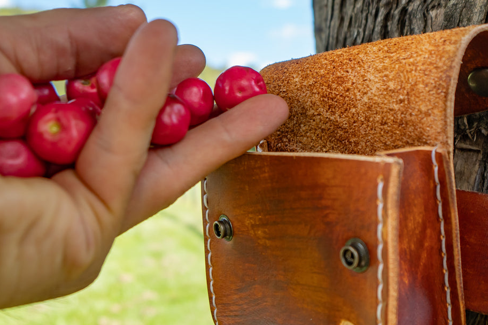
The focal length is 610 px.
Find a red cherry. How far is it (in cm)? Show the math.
Location: (59, 131)
Edges: (31, 148), (88, 114)
Apparent size = sqrt((88 - 31)^2 + (148 - 114)^2) = 66 px
Actual size ≈ 2.1 cm
Distance = focal length * actual size / apparent size = 610 * 2.1 / 66 = 19.4 cm
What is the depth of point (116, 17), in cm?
22.9
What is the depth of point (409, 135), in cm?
21.7
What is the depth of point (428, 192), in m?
0.209
